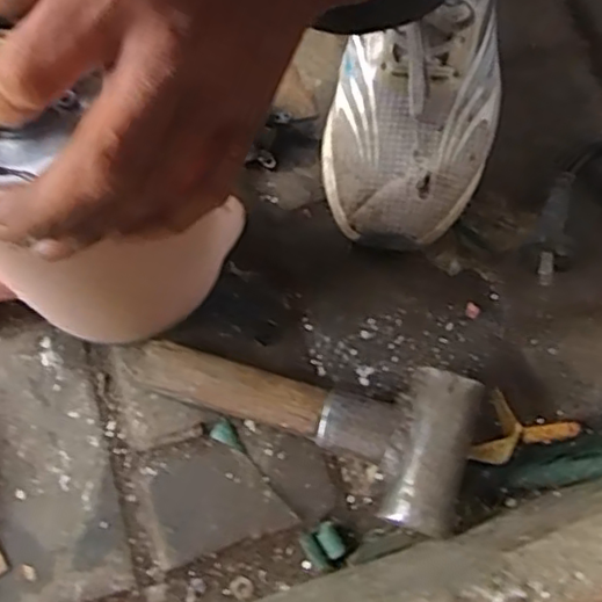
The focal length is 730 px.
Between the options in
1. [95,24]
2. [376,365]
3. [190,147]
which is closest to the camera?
[95,24]

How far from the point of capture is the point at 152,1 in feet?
0.731

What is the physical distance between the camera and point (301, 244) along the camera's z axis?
47.6 cm

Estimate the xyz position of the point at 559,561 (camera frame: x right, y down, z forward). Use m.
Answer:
(0.101, 0.102, 0.285)

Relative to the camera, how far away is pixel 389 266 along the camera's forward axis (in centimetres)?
47.2

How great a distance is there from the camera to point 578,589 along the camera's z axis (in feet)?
0.899

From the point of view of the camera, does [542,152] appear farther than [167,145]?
Yes

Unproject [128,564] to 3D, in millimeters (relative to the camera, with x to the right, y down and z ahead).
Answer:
(-100, 153, 418)

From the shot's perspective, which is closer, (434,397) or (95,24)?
(95,24)

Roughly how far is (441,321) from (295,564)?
0.172 metres

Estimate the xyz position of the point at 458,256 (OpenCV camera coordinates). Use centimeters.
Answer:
(10.1, -2.8, 46.7)

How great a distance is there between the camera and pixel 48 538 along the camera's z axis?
423mm

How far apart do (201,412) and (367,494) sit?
111 millimetres

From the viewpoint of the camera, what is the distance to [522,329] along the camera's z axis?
18.07 inches

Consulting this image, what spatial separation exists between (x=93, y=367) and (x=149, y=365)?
0.046 m

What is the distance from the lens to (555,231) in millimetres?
447

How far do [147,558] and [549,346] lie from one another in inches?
10.83

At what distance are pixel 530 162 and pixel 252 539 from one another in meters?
0.304

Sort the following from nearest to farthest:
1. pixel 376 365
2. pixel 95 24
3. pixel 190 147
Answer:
pixel 95 24, pixel 190 147, pixel 376 365

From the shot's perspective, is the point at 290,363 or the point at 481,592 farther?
the point at 290,363

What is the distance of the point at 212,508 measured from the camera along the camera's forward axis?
0.429m

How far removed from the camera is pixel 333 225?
18.84 inches

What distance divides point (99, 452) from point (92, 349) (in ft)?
0.214
